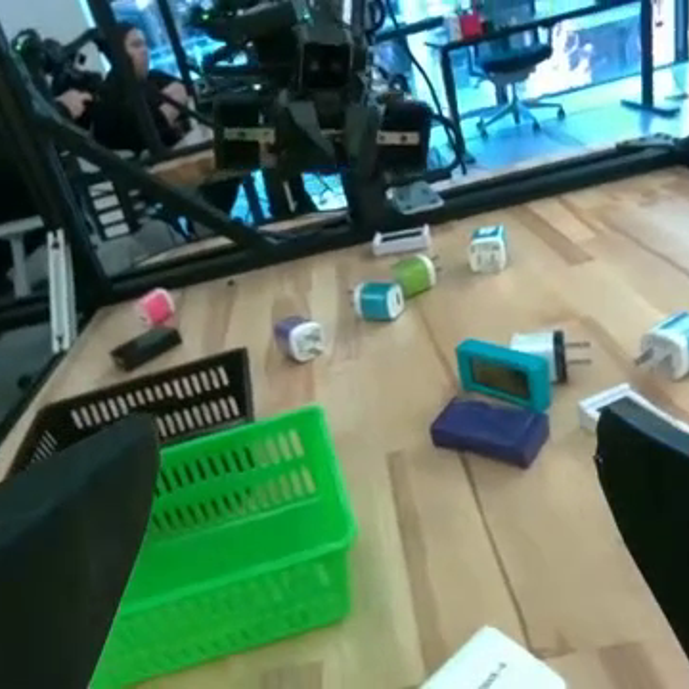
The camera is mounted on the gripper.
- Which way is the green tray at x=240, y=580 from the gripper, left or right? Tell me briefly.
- Left for the green tray.
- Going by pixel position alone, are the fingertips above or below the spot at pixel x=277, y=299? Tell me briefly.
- The fingertips appear below the spot at pixel x=277, y=299 in the picture.
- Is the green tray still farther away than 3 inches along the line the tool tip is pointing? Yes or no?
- Yes.
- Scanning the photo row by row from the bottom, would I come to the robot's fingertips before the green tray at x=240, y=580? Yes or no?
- No.
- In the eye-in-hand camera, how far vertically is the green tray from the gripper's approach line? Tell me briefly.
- Moving 5.2 inches down aligns it.
